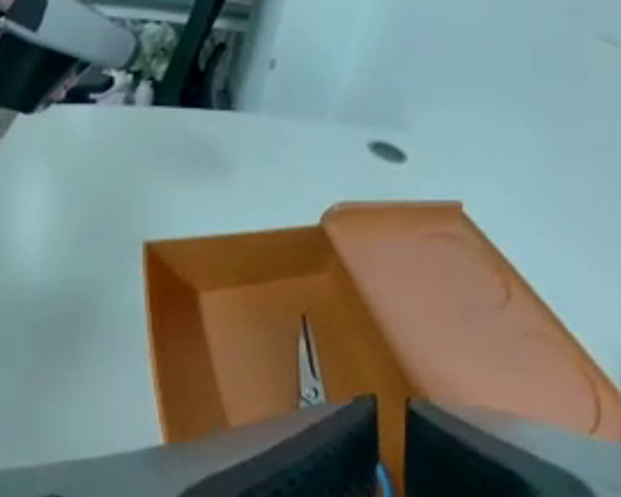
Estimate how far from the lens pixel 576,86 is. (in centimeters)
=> 36.0 centimeters
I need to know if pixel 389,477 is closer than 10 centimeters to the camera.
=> no
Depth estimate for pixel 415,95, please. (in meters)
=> 0.675 meters
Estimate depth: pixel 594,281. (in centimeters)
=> 36.3 centimeters
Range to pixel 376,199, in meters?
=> 0.490 meters
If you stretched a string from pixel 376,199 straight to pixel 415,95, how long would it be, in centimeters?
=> 34.0 centimeters
